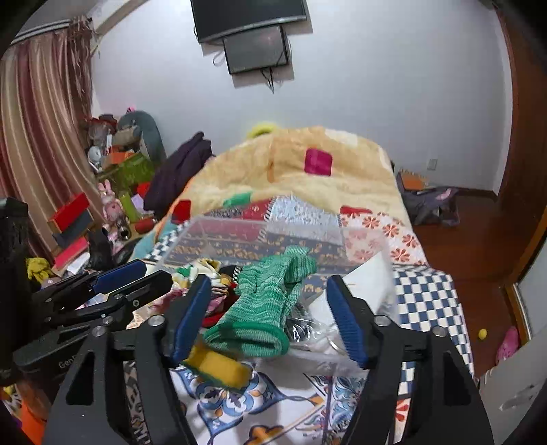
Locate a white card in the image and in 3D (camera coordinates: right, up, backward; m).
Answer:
(369, 277), at (0.090, -0.044, -0.169)

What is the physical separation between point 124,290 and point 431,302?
1.100 ft

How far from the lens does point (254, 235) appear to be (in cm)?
29.3

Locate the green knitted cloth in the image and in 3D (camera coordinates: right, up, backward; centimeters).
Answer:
(263,307), at (-0.3, -5.4, -13.5)

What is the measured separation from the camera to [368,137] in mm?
1238

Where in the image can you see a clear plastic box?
[259,224]

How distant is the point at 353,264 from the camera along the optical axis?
0.901ft

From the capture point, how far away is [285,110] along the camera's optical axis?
1.262 metres

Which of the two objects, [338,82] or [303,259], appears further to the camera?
[338,82]

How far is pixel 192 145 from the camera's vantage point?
88.5 centimetres

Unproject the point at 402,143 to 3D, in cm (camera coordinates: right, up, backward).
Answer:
(95.2, 59.2, -118.8)

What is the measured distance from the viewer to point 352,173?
1.954ft

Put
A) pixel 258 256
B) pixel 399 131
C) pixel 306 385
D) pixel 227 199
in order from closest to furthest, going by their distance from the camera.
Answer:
1. pixel 306 385
2. pixel 258 256
3. pixel 227 199
4. pixel 399 131

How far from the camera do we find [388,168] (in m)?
0.604

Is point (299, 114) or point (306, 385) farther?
point (299, 114)

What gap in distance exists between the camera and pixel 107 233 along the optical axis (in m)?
0.887

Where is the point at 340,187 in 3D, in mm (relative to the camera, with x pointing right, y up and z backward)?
(200, 108, -551)

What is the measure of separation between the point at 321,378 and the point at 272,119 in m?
1.458

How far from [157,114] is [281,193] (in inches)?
61.60

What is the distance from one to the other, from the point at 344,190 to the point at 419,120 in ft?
3.826

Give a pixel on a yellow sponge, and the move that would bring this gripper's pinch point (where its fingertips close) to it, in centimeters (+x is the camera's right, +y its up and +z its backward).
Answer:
(218, 368), offset (-4.6, -9.2, -2.9)

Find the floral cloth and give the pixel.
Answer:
(205,274)
